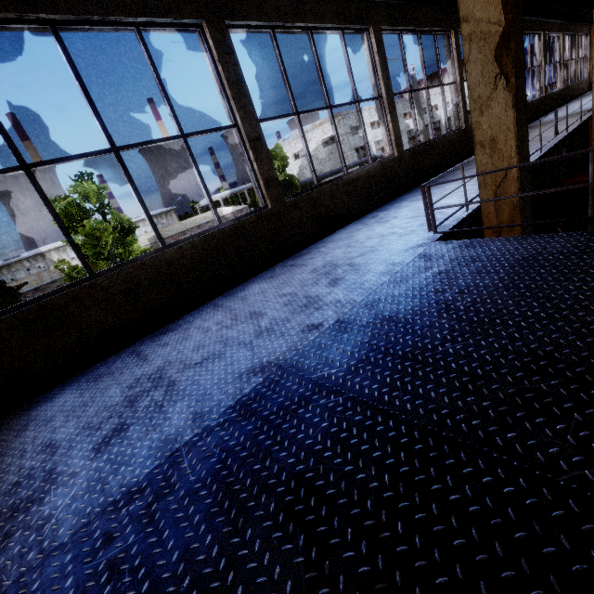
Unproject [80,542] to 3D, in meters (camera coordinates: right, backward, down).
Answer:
(-1.03, -1.41, 1.17)

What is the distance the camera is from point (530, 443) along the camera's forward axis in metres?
1.14

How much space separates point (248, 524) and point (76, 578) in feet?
2.55

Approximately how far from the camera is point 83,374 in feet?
11.3

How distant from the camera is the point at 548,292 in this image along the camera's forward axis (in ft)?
6.40

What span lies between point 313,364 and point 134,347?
2689mm

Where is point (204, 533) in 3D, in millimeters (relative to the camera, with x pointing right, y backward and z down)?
(-389, -1250, 994)

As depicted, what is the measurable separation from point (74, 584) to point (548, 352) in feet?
7.88

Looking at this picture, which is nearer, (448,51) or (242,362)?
(242,362)

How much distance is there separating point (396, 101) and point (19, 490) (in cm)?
5442

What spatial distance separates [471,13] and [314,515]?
4.91 meters

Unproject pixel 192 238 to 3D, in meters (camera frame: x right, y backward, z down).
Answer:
(-1.51, -4.30, -0.85)

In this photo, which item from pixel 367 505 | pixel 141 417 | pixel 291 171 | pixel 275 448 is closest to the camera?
pixel 367 505

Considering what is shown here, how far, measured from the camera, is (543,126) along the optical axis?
1081 cm

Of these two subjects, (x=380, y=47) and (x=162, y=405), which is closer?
(x=162, y=405)

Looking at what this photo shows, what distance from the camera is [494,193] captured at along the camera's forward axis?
13.0 ft

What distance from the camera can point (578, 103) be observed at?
15.0 m

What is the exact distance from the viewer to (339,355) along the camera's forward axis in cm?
209

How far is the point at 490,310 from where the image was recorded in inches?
78.0

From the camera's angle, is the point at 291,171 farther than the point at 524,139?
Yes

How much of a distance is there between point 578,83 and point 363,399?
29.0 meters

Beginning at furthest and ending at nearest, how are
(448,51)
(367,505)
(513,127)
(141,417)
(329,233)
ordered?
(448,51) > (329,233) > (513,127) > (141,417) > (367,505)

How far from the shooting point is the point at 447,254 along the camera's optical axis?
307 cm
